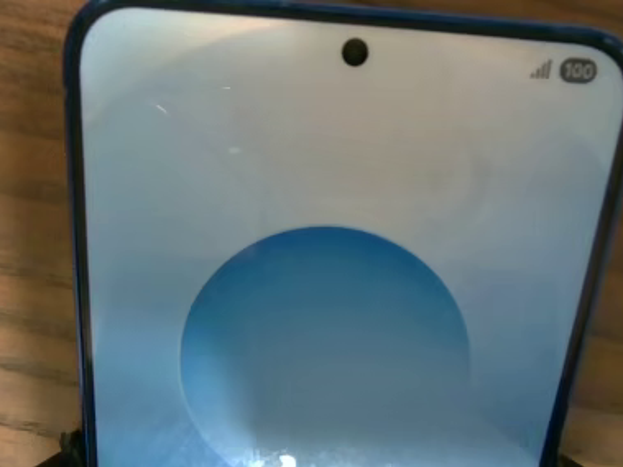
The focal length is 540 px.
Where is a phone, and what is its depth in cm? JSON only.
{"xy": [347, 163], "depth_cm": 6.8}
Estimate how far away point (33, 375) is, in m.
0.090
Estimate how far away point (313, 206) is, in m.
0.069
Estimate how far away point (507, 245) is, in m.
0.071
